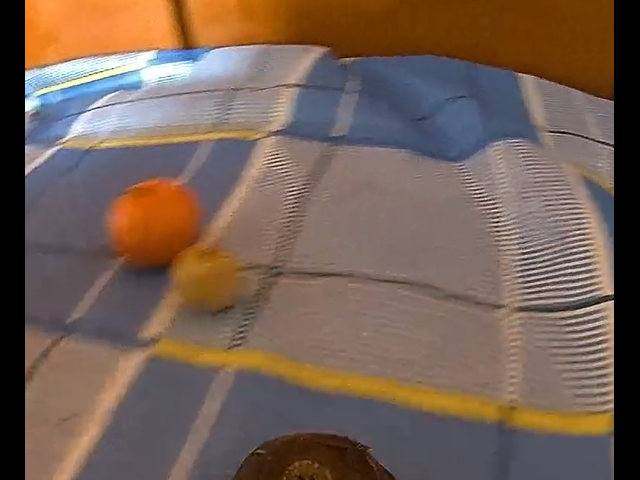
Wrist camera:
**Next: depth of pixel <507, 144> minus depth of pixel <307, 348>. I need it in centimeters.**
7.6

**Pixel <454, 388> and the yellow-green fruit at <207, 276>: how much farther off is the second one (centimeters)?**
2.6

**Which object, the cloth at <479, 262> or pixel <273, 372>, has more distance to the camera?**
cloth at <479, 262>

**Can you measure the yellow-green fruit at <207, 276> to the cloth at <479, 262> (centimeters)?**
10.8

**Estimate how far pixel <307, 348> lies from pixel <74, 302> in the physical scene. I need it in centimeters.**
10.8

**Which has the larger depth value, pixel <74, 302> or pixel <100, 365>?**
pixel <74, 302>

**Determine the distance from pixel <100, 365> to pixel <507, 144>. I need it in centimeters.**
21.8

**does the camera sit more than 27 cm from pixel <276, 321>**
no

